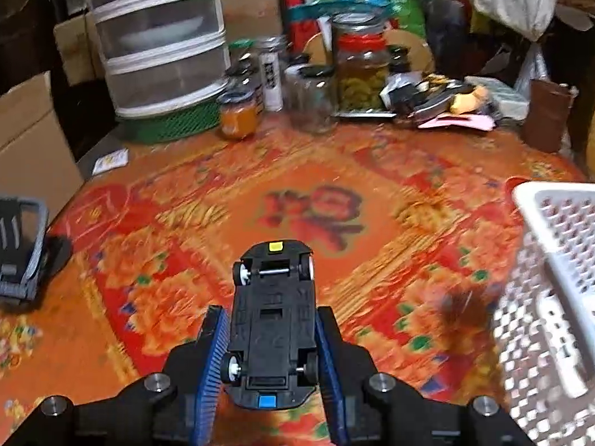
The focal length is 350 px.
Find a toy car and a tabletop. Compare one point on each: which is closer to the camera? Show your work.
Toy car: pixel (274, 323), depth ≈ 10.8 cm
Tabletop: pixel (166, 277), depth ≈ 34.5 cm
Comparison: 10.8 < 34.5
Closer to the camera: toy car
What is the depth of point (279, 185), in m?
0.45
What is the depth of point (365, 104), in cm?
57.9
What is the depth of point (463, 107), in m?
0.53
